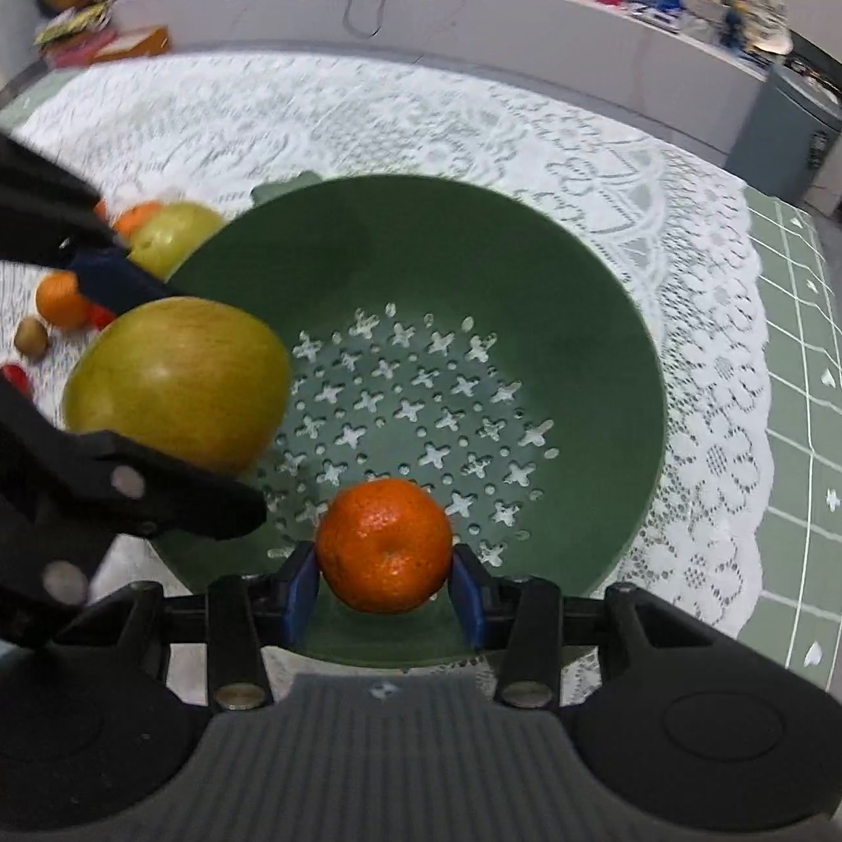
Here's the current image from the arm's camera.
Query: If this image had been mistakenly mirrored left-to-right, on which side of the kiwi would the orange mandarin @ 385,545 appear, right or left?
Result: left
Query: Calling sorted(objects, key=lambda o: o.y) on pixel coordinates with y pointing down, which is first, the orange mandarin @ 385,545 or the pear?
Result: the pear
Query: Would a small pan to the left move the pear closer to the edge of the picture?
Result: no
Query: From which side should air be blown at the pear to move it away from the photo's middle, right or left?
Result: right
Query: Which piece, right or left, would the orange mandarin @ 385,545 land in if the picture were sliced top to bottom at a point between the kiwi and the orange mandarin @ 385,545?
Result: right
